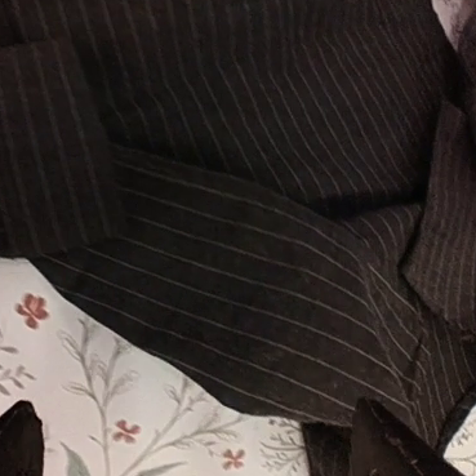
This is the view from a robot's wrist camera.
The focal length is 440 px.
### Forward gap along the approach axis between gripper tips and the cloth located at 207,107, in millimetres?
184mm.

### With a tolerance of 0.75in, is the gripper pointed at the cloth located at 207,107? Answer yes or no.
No.

